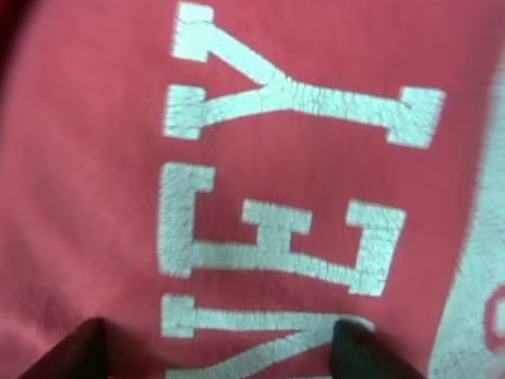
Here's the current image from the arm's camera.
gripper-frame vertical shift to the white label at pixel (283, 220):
up by 2.3cm
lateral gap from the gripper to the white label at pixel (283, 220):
right by 1.0cm
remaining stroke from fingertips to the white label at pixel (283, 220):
0.7cm
